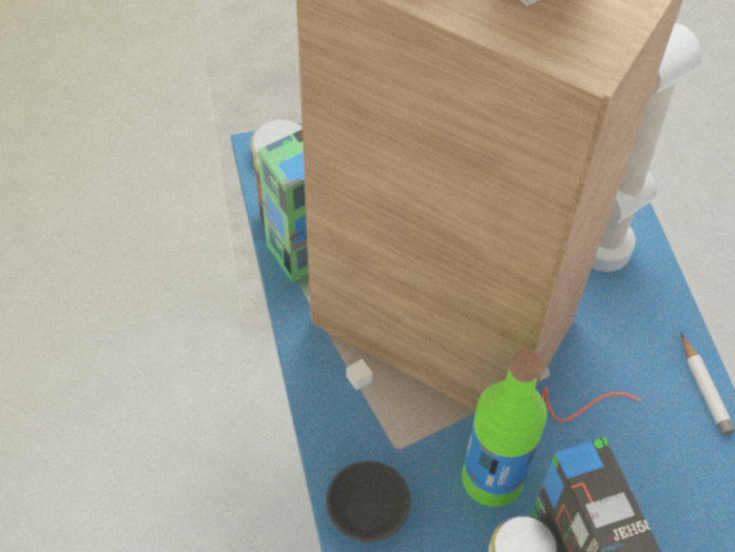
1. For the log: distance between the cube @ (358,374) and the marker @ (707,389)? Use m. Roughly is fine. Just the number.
0.4
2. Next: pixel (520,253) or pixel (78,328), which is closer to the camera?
pixel (520,253)
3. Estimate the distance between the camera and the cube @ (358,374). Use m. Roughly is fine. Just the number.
1.5
